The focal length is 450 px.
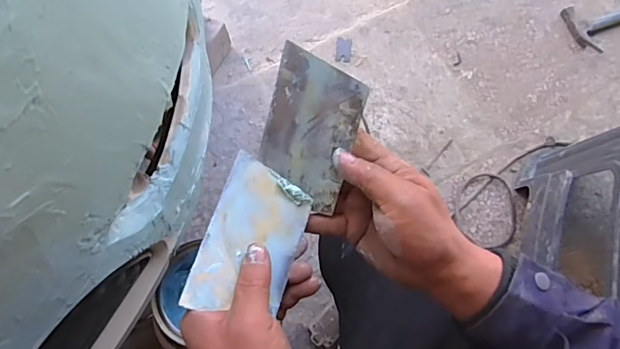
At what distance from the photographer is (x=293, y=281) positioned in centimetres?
37.1

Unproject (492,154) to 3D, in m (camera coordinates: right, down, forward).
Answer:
(0.372, -0.042, 0.929)

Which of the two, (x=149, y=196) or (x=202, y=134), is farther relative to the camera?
(x=202, y=134)

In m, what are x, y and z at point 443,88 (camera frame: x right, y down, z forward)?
(0.284, -0.182, 0.965)

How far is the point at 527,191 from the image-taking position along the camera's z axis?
0.860 metres

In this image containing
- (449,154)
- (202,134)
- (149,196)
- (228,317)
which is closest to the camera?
(228,317)

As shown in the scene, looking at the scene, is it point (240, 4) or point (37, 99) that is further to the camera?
point (240, 4)

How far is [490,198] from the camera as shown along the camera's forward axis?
906mm

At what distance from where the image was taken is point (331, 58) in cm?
96.9

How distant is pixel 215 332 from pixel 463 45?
0.881 metres

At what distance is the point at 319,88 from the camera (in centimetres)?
36.6

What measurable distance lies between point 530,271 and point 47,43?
379 millimetres

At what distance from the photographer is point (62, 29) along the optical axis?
0.940 ft

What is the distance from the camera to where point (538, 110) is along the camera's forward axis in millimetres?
964

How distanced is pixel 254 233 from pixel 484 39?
32.96 inches

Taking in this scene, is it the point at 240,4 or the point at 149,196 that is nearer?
the point at 149,196

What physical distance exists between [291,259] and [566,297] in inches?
8.72

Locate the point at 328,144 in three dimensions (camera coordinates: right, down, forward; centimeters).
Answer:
(1.5, -2.5, 37.7)

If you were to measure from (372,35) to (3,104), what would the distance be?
0.842 metres

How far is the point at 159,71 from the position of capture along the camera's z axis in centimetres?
41.8

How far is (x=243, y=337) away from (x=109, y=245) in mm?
176

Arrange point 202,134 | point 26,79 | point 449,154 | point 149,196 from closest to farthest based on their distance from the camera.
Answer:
point 26,79, point 149,196, point 202,134, point 449,154

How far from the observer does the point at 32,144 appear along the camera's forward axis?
0.926 ft
